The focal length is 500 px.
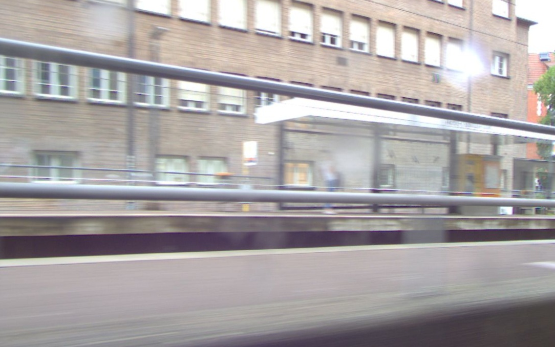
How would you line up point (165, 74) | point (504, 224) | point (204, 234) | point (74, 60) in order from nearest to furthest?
point (74, 60)
point (165, 74)
point (204, 234)
point (504, 224)

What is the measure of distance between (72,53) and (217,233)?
390 inches

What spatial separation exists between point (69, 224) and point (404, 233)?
9.36 meters

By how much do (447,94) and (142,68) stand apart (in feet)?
92.2

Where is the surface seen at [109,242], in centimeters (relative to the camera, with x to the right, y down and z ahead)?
(-341, 134, 999)

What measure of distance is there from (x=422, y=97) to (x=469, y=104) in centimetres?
370

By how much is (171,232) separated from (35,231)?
2862 millimetres

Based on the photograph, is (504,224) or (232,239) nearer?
(232,239)

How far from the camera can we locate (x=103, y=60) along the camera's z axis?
1.69 meters

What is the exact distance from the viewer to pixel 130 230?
9.57 metres

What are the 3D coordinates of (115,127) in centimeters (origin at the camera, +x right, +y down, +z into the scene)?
(-583, -158, 1792)

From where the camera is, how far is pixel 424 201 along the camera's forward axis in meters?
2.54

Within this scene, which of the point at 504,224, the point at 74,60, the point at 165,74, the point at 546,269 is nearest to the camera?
the point at 74,60

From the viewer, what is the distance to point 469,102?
28933 mm

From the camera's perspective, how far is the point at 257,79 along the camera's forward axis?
1993mm

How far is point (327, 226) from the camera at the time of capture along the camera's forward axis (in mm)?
12183

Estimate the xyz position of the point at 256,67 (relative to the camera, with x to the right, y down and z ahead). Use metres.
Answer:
(-0.09, -0.39, 1.96)

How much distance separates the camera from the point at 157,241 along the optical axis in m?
10.5

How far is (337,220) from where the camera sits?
12.4m

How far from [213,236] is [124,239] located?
6.64ft

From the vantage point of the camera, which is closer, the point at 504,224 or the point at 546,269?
the point at 546,269

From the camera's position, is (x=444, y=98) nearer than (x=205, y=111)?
No

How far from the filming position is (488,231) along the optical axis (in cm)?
1689
